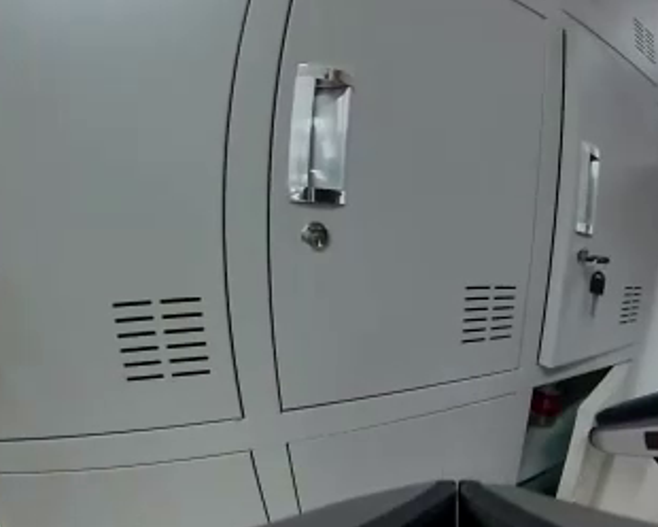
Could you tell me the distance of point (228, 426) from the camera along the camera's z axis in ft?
0.836

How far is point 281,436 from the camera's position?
26.4cm

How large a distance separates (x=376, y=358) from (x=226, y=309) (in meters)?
0.130

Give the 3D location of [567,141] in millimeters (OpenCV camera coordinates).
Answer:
(251, -153, 291)

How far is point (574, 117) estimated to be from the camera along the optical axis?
0.938 feet

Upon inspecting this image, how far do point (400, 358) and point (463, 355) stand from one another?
72 mm

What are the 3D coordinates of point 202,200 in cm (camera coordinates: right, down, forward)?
(-9.1, -4.5, 24.3)

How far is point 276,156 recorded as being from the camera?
250mm

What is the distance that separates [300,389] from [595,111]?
1.472 feet

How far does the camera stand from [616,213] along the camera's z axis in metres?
0.312

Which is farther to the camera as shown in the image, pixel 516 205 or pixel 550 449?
pixel 550 449

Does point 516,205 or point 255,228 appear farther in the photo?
point 516,205

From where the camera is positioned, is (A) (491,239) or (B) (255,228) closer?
(B) (255,228)

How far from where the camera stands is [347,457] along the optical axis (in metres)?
0.276

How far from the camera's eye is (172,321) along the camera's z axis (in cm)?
24.4

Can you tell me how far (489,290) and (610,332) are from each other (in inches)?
9.73

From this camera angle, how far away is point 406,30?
0.847 feet

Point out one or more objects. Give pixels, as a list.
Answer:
- ajar door [599, 472]
